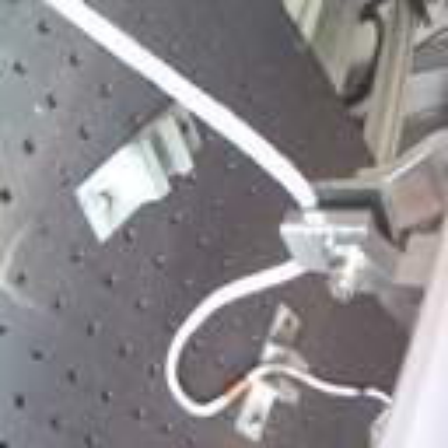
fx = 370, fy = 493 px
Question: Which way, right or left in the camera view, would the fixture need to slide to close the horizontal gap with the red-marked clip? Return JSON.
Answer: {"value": "right"}

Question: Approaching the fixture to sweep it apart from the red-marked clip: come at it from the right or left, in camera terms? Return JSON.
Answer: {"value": "right"}

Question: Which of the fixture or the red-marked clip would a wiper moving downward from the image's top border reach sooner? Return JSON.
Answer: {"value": "the fixture"}

